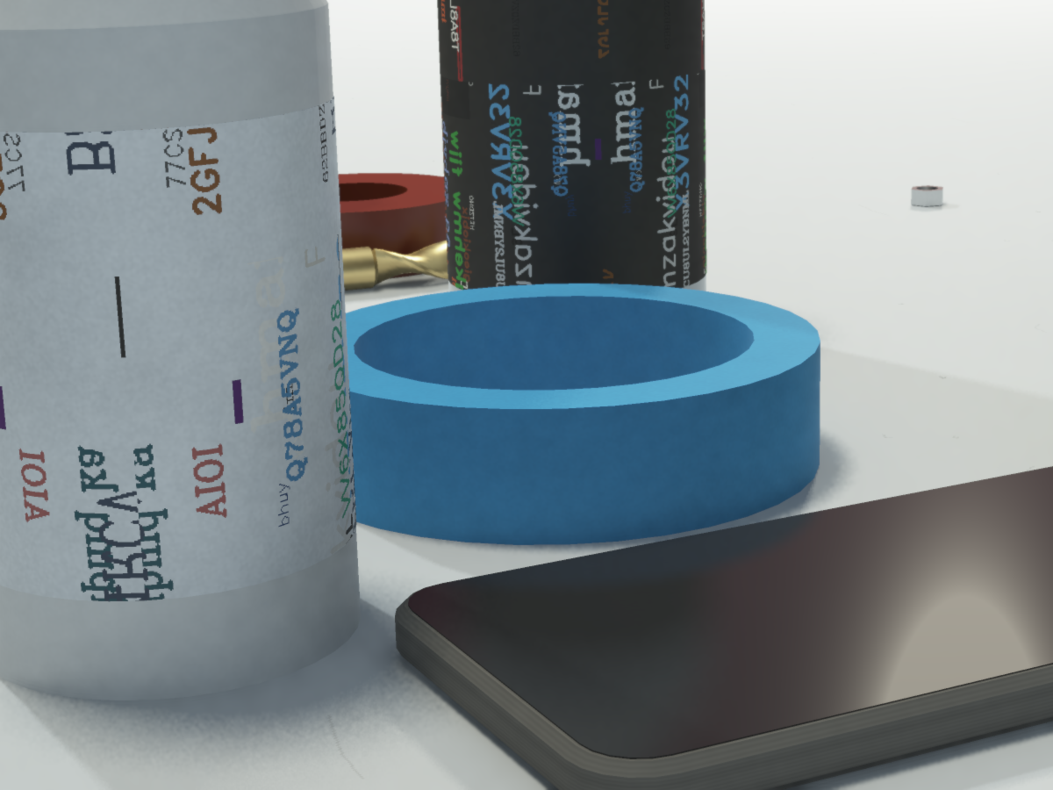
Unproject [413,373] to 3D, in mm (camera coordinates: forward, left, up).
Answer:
(430, 23, 4)

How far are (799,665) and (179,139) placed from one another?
0.109m

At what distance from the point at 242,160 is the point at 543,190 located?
0.188m

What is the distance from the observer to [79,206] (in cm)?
28.2

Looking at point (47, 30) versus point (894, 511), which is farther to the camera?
point (894, 511)

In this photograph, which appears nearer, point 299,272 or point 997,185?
point 299,272

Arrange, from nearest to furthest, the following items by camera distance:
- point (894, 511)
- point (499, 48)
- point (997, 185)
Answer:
point (894, 511), point (499, 48), point (997, 185)

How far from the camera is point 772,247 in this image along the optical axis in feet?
1.986

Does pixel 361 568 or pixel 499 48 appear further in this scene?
pixel 499 48

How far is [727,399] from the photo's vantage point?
363 millimetres

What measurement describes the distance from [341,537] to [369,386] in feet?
0.199

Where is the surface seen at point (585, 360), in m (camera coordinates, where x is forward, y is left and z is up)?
(0.442, -0.012, 0.007)

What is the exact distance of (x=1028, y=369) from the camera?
464mm

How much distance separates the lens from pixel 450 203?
490 millimetres

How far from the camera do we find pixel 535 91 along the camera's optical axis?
46.4 cm

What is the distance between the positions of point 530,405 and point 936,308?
198 mm

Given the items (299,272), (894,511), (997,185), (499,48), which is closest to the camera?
(299,272)

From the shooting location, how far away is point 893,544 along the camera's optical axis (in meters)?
0.330

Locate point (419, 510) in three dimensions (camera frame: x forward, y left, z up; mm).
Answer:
(365, 19, -20)

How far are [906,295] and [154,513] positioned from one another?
29.1 cm

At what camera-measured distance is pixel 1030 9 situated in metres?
1.323

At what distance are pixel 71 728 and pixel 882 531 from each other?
0.130 metres

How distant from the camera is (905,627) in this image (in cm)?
29.6
